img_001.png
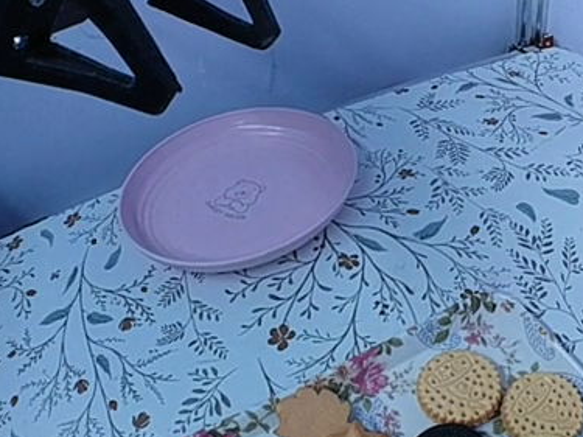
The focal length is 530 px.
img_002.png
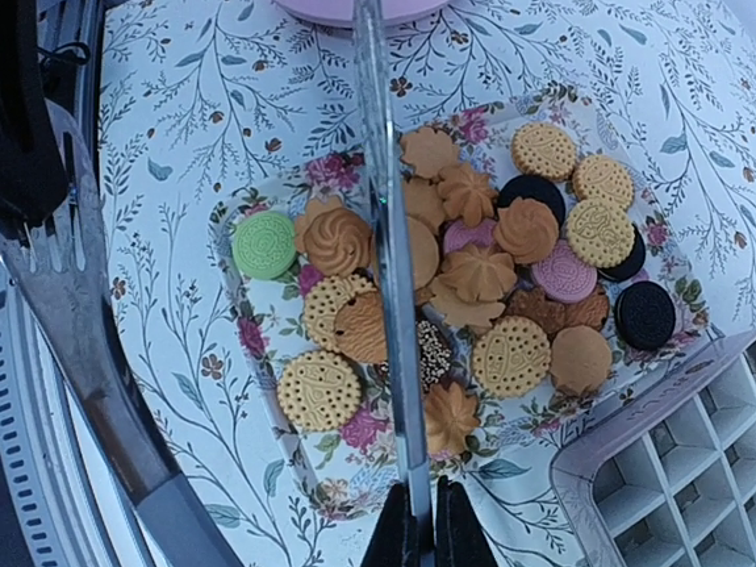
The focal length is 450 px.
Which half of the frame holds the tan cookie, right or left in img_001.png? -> right
